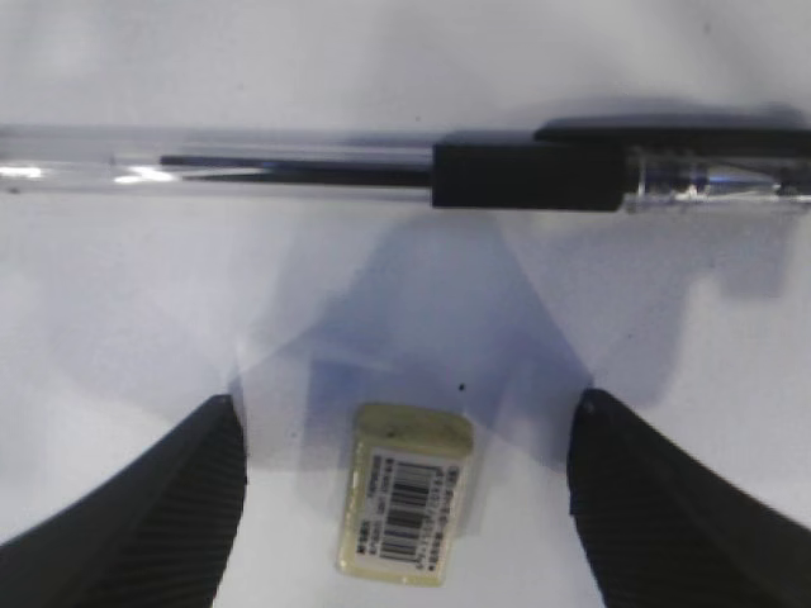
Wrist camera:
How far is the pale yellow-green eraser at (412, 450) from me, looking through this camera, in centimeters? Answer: The camera is 11.1 centimeters from the pale yellow-green eraser at (412, 450).
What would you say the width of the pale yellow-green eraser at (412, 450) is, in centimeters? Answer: It's about 2.1 centimeters across.
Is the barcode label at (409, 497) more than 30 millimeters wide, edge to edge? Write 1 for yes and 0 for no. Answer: 0
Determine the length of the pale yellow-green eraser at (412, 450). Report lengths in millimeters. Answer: Approximately 34 millimeters.
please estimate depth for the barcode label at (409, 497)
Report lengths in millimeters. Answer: Its depth is about 114 millimeters.
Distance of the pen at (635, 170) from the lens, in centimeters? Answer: Close to 9.7 centimeters.
